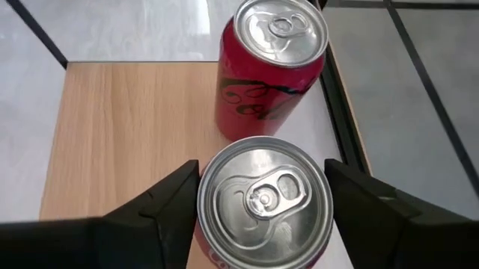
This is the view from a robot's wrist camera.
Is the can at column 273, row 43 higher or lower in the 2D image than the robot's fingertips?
Higher
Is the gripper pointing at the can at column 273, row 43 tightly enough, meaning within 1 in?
No
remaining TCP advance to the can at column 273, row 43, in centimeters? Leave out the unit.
4.6
